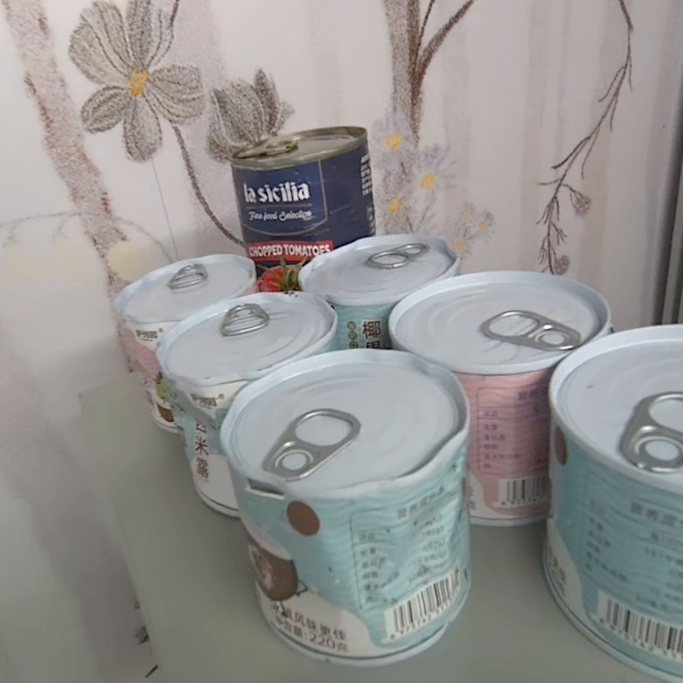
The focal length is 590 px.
The nearer to the camera, of the short pink-labelled can near (183, 286) and the teal can near (345, 432), is the teal can.
The range from the camera to the pink can near (498, 326) is 20.8 centimetres.
The real width of the teal can near (345, 432) is roughly 6.3 centimetres.
